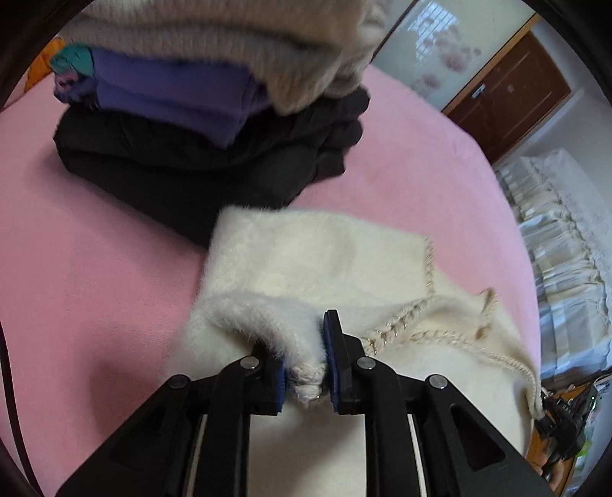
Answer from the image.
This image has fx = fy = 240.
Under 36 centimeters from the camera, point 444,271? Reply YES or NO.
YES.
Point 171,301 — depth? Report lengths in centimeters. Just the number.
14.2
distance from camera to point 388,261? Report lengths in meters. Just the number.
0.215
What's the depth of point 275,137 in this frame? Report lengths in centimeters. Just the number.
15.5
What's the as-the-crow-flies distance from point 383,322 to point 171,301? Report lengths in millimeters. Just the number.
159
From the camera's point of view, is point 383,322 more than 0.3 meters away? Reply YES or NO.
NO.
